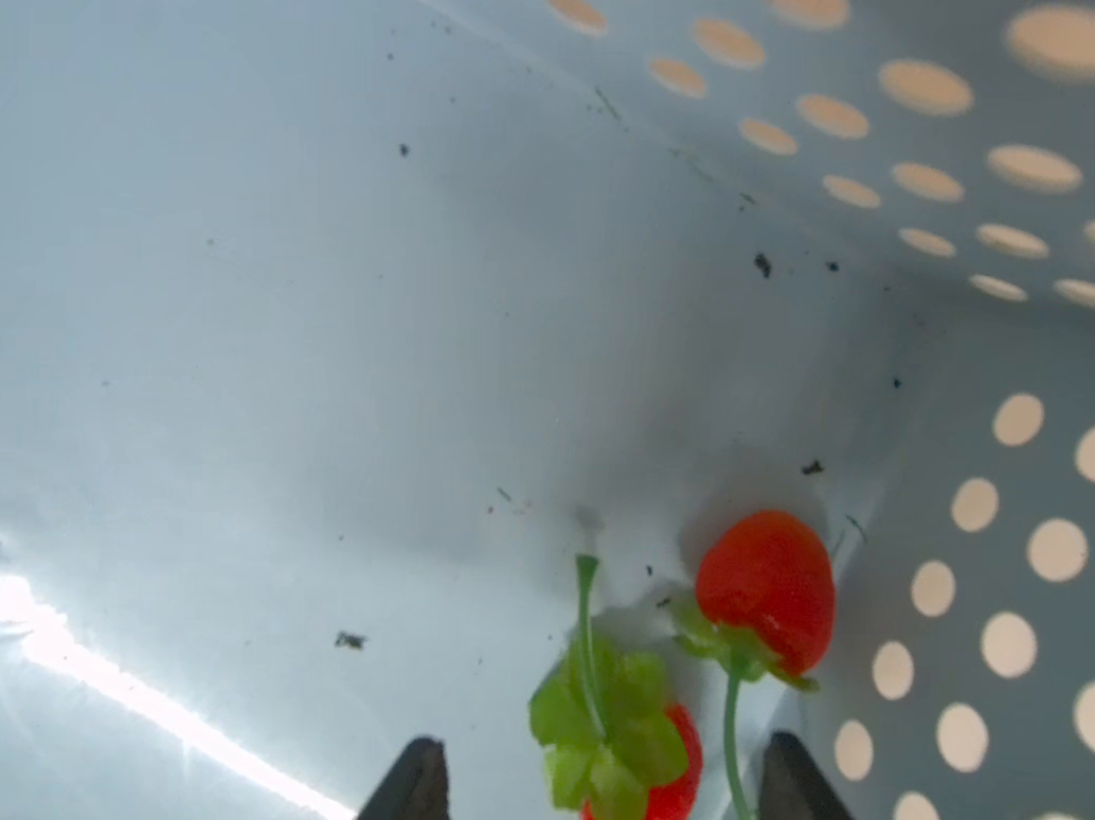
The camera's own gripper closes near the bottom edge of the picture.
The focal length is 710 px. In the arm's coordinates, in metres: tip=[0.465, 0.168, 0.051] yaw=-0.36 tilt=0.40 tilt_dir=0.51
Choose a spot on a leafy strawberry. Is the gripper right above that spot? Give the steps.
Leafy strawberry: at (632, 795)
Where the gripper would land: (531, 651)
Offset right in the picture ≈ 0.014 m
Offset up in the picture ≈ -0.017 m
Picture right, in the arm's axes = (cos(yaw), sin(yaw)) = (cos(-0.36), sin(-0.36)) = (0.936, -0.352)
Picture up, in the arm's axes = (-sin(yaw), cos(yaw)) = (0.352, 0.936)
Move = offset right * picture right + offset up * picture up = 0.014 * (0.936, -0.352) + (-0.017) * (0.352, 0.936) = (0.007, -0.021) m
Goal = tip + move = (0.465, 0.168) + (0.007, -0.021) = (0.472, 0.147) m
Distance to move = sqrt(0.007^2 + (-0.021)^2) = 0.022 m
Lined up (within 0.02 m)? 0.022 >= 0.02, so no
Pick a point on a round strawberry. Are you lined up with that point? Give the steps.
Round strawberry: at (765, 588)
Where the gripper would land: (531, 651)
Offset right in the picture ≈ 0.042 m
Offset up in the picture ≈ 0.011 m
Picture right, in the arm's axes = (cos(yaw), sin(yaw)) = (cos(-0.36), sin(-0.36)) = (0.936, -0.352)
Picture up, in the arm's axes = (-sin(yaw), cos(yaw)) = (0.352, 0.936)
Move = offset right * picture right + offset up * picture up = 0.042 * (0.936, -0.352) + 0.011 * (0.352, 0.936) = (0.043, -0.004) m
Goal = tip + move = (0.465, 0.168) + (0.043, -0.004) = (0.508, 0.164) m
Distance to move = sqrt(0.043^2 + (-0.004)^2) = 0.043 m
Lined up (within 0.02 m)? 0.043 >= 0.02, so no
